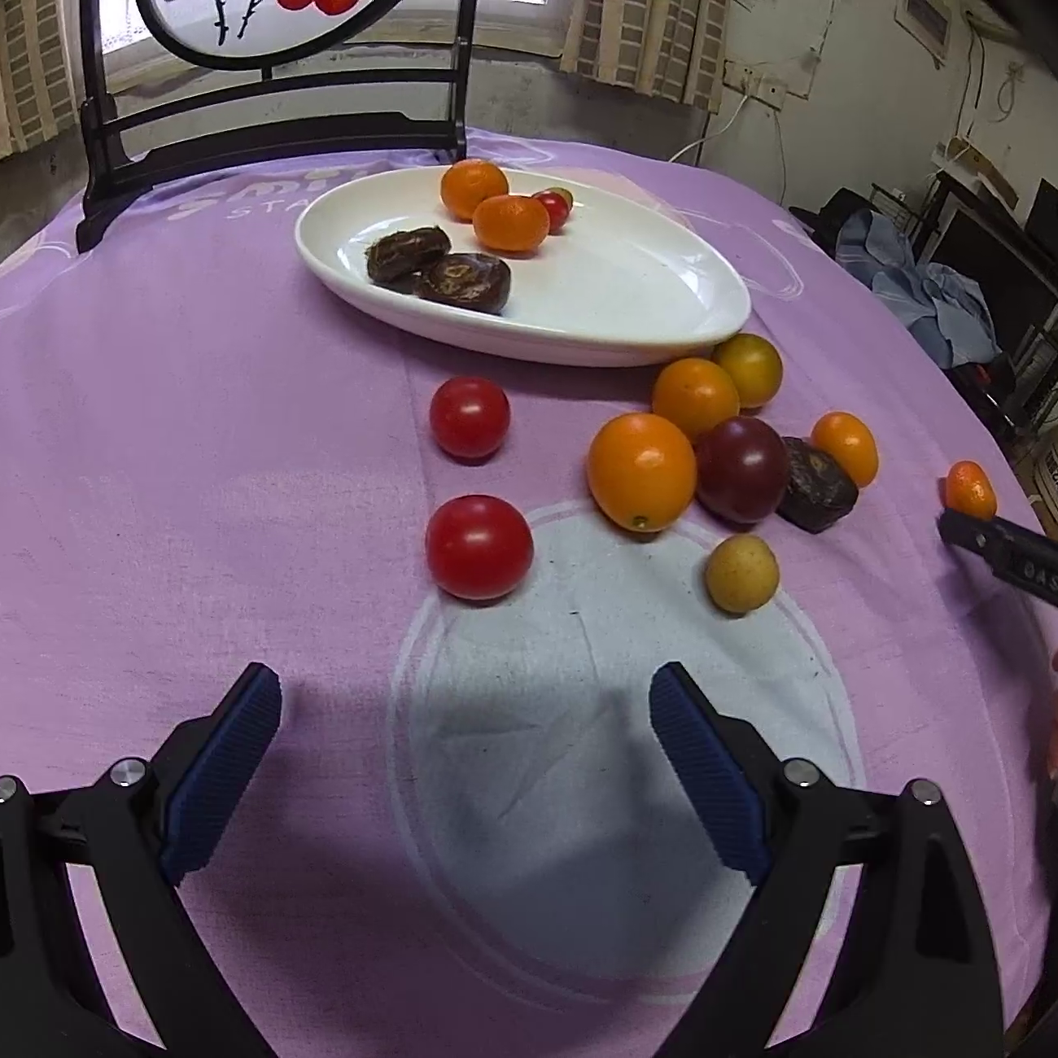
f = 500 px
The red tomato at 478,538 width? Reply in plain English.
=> About 3.0 cm.
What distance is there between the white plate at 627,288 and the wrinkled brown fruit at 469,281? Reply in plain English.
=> Around 11.7 cm.
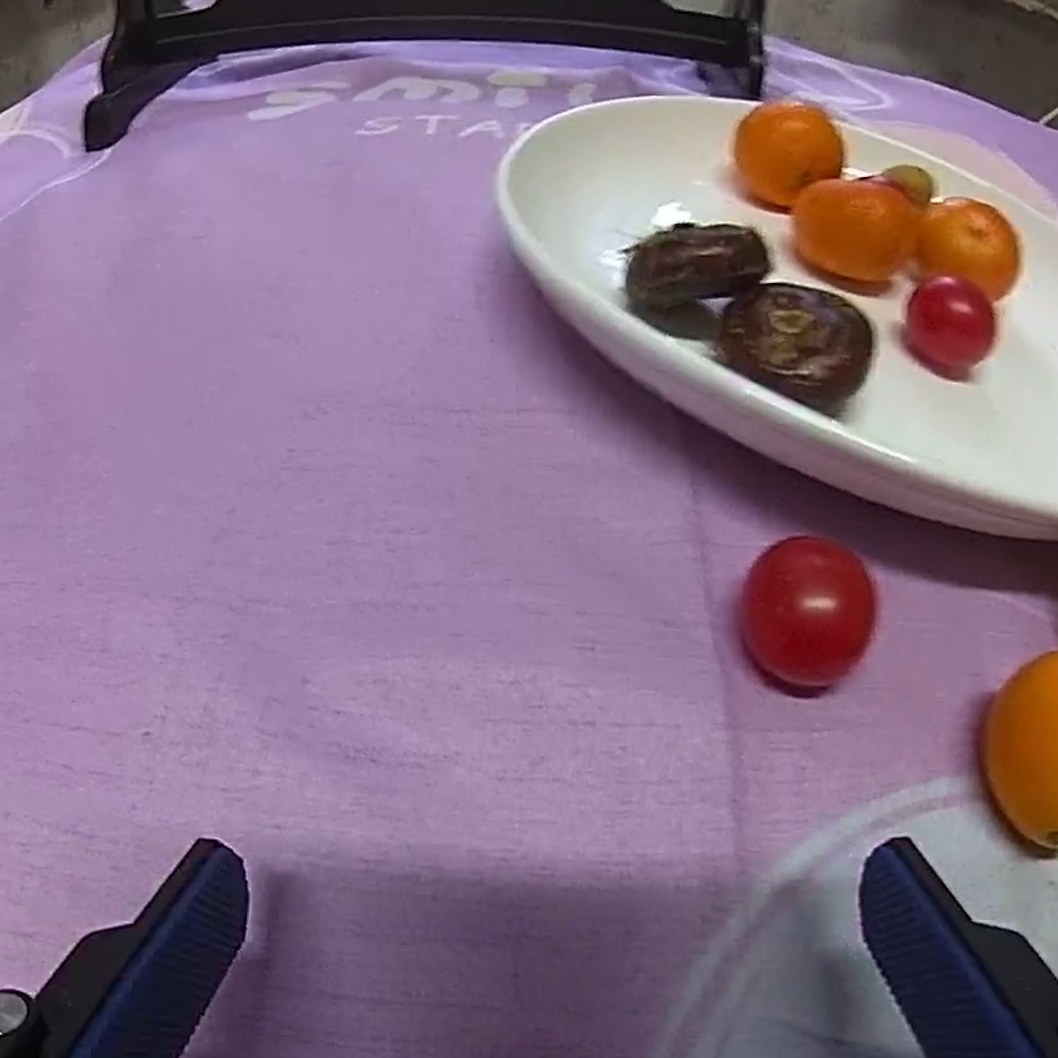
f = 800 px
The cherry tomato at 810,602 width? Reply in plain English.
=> About 2.7 cm.
